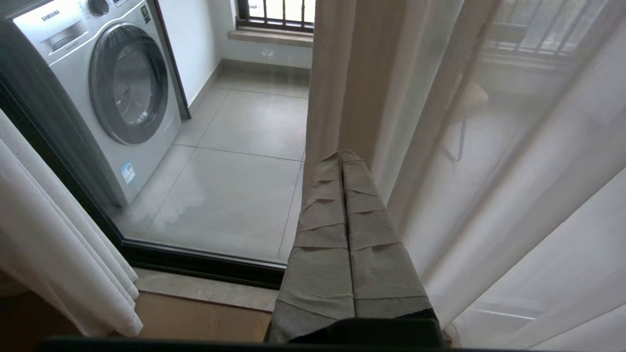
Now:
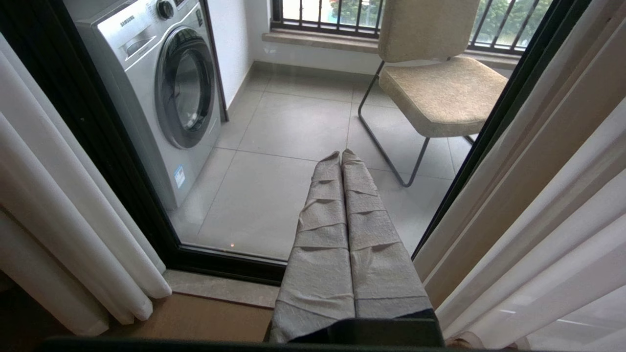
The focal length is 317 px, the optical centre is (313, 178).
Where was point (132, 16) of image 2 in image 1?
[56, 11]
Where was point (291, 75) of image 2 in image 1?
[258, 73]
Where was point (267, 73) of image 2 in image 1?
[235, 71]
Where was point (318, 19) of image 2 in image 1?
[283, 17]
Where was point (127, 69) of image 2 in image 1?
[52, 64]
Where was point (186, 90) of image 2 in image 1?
[136, 87]
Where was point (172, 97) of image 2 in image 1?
[111, 93]
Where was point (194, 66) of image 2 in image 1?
[143, 63]
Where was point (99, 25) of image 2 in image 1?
[15, 19]
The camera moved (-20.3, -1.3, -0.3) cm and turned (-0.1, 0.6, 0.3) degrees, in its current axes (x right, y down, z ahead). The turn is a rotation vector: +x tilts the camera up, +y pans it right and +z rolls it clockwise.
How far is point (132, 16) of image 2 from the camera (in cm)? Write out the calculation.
In image 1: (56, 11)
Lens distortion: small
With the camera's turn undone = (56, 11) rotated by (0.1, -0.6, -0.3) degrees = (49, 10)
Disparity in x = 49 − 132 = -83 px
Pixels from centre = 49 − 313 = -264 px
Depth = (focal length × move right − pixels from centre × move ahead) ÷ disparity = (317 × (-20.3) − (-264) × (-0.3)) ÷ (-83) = (-6435.1 − 79.2) ÷ (-83) = -6514.3 ÷ (-83) = 78.5 cm
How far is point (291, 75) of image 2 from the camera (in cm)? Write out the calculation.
In image 1: (258, 73)
Lens distortion: small
With the camera's turn undone = (258, 73) rotated by (0.1, -0.6, -0.3) degrees = (254, 72)
Disparity in x = 254 − 291 = -37 px
Pixels from centre = 254 − 313 = -59 px
Depth = (focal length × move right − pixels from centre × move ahead) ÷ disparity = (317 × (-20.3) − (-59) × (-0.3)) ÷ (-37) = (-6435.1 − 17.7) ÷ (-37) = -6452.8 ÷ (-37) = 174.4 cm
